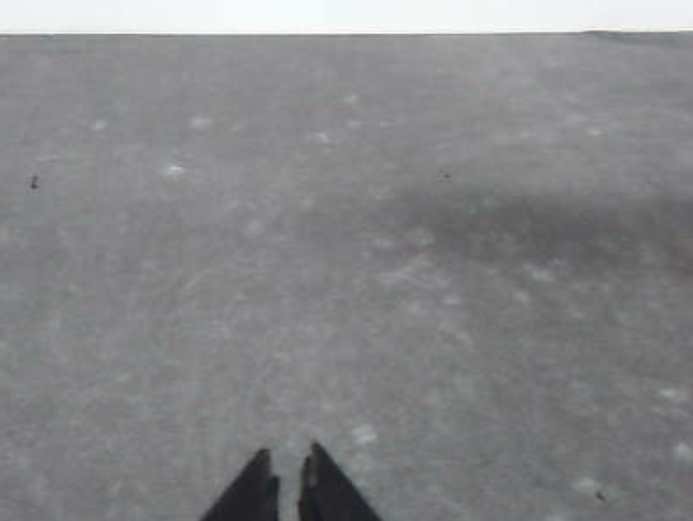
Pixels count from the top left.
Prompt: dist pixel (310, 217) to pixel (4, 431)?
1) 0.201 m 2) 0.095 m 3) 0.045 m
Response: 1

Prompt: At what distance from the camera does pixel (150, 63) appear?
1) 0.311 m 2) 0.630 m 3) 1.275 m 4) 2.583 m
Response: 2

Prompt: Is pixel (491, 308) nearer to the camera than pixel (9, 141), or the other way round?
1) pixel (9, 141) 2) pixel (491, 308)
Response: 2

